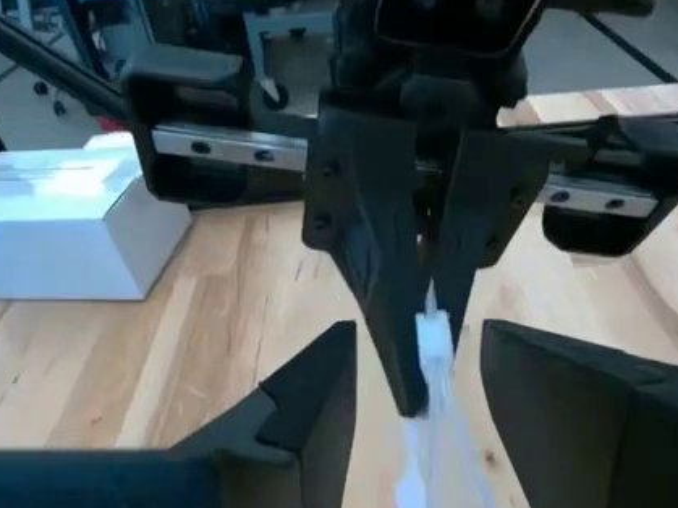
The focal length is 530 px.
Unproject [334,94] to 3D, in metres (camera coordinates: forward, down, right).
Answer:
(0.157, -0.048, -0.001)

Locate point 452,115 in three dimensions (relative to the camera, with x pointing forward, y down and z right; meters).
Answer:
(0.161, -0.043, 0.035)

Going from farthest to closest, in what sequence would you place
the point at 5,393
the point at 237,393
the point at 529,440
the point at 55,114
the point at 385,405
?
1. the point at 55,114
2. the point at 5,393
3. the point at 237,393
4. the point at 385,405
5. the point at 529,440

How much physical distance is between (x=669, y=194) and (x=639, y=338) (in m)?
0.187

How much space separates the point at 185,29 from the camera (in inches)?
97.19

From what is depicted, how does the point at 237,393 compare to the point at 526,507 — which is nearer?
the point at 526,507

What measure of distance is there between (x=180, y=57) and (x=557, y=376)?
135mm

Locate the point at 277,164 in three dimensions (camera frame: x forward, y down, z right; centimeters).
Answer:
(17.1, -2.9, -2.0)

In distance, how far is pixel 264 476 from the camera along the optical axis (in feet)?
0.164

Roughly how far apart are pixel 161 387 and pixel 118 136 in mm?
270

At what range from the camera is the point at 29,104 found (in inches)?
106.38

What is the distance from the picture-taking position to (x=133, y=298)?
0.411 metres

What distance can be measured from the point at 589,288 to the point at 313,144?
11.36 inches

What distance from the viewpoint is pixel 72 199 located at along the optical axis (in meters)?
0.386

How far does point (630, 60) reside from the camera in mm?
2382

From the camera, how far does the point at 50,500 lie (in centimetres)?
3.8

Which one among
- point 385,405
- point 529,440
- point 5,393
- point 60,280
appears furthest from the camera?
point 60,280

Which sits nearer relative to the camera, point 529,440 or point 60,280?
point 529,440

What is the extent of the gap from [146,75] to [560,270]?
0.325 metres

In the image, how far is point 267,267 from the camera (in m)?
0.425

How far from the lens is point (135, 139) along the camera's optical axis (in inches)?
6.59

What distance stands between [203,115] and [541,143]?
0.337ft

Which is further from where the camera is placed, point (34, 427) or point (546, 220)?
point (34, 427)
